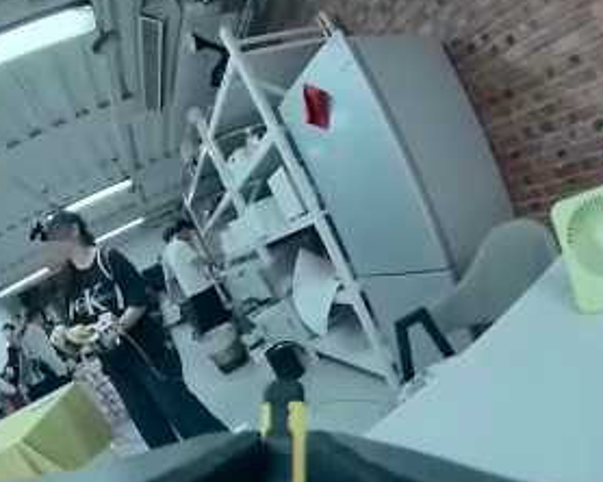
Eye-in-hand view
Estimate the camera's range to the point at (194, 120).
2.43 m
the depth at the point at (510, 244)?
0.78 m
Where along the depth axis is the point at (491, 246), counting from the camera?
0.85 m
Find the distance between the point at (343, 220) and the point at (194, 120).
1.68 m
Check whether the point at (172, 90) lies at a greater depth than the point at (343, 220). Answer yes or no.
yes
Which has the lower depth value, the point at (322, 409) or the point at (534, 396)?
the point at (534, 396)
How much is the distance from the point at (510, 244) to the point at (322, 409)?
1.44 m
